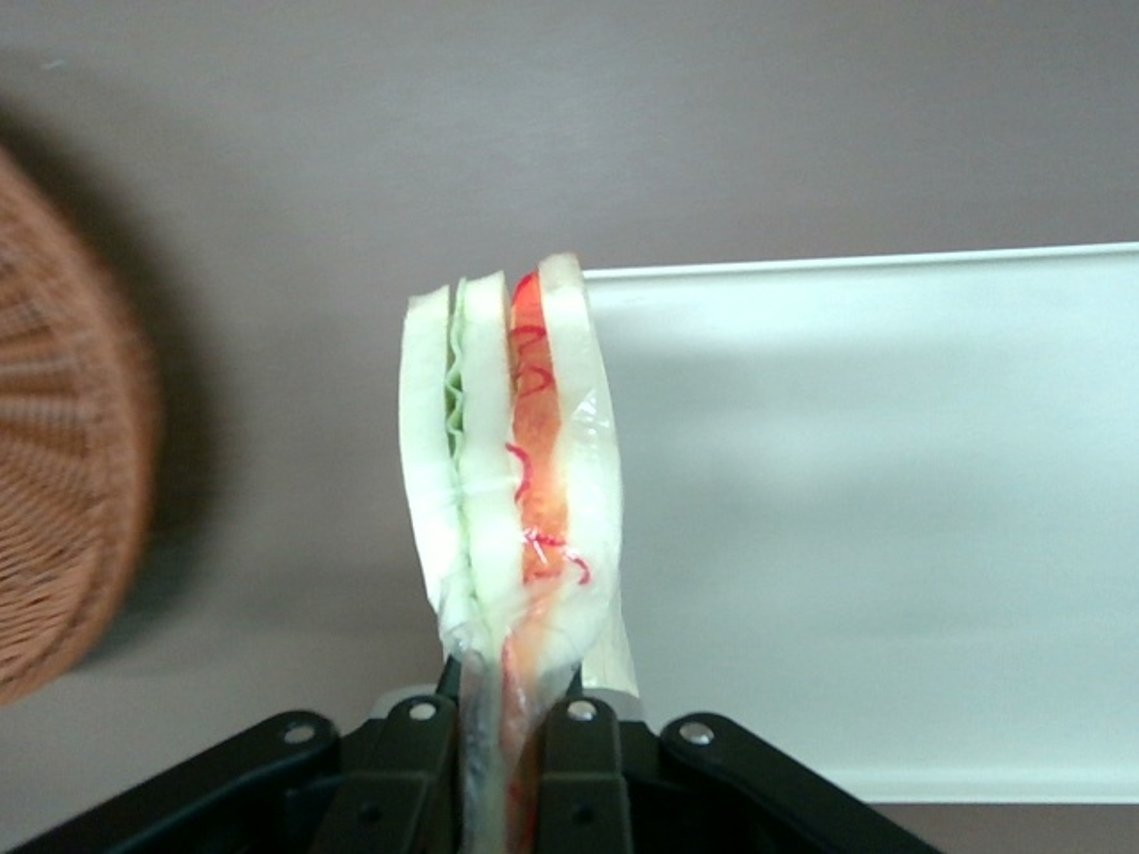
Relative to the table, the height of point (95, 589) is 5.2 cm.
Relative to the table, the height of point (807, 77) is 0.0 cm.
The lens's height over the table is 30.1 cm.
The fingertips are 15.8 cm off the table.
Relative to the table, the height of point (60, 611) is 3.7 cm.
